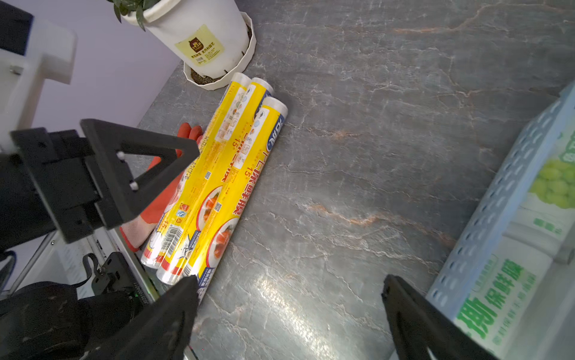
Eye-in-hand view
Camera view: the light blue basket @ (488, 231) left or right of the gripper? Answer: right
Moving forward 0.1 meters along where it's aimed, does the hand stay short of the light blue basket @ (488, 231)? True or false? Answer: false
